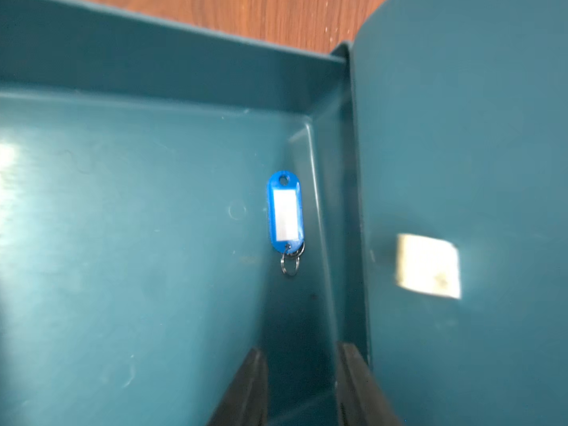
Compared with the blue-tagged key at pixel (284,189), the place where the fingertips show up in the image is lower.
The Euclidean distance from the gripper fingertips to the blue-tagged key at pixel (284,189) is 11.2 centimetres.
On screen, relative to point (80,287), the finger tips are lower.
